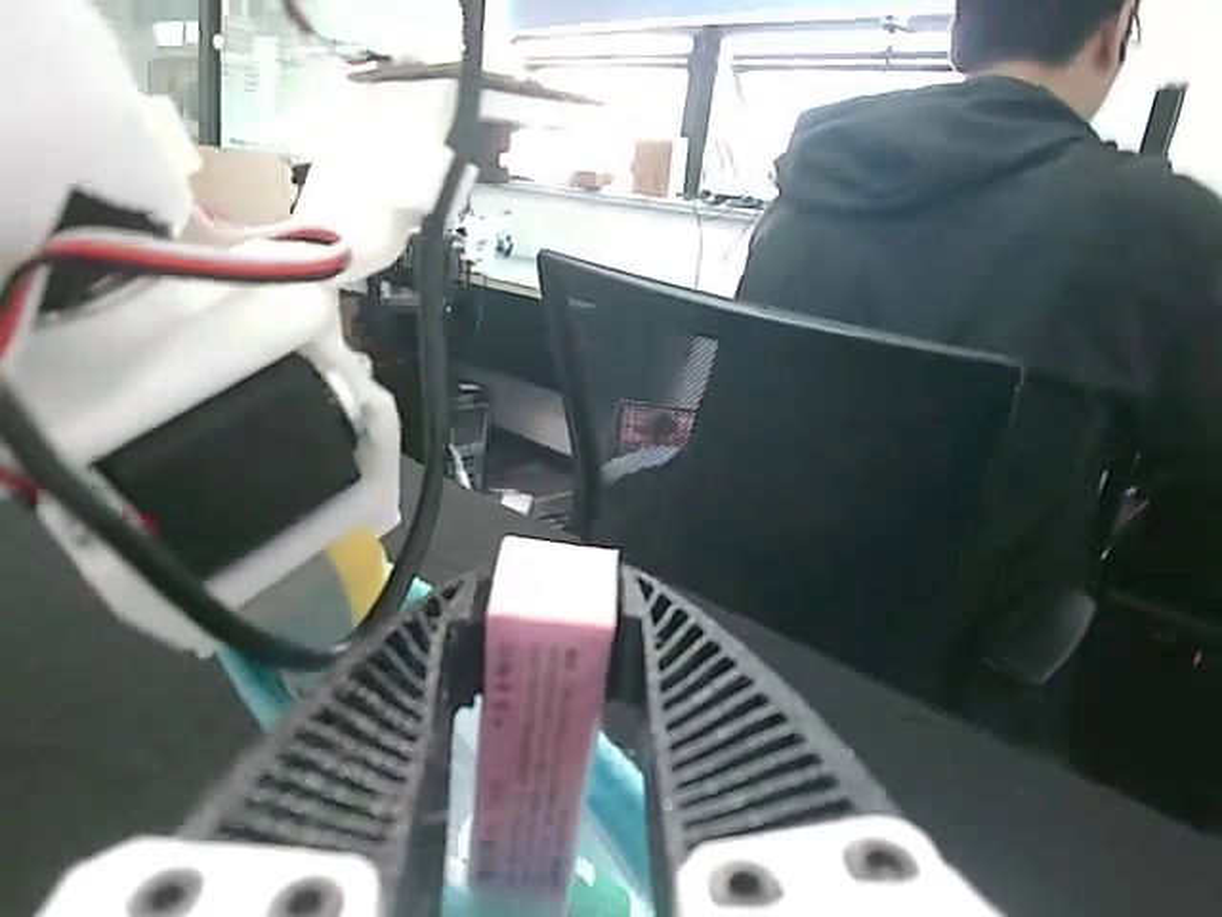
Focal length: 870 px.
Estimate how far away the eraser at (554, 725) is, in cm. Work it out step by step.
True span ~ 1.8 cm
Opposite edges: (480, 714), (597, 732)
Apparent span = sqrt((597 - 480)**2 + (732 - 714)**2) = 118 px
Depth = focal length * true span / apparent span = 870 * 1.8 / 118 = 13.3 cm
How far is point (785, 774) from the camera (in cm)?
8.8
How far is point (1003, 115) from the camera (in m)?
0.73
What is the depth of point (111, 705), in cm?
36.9
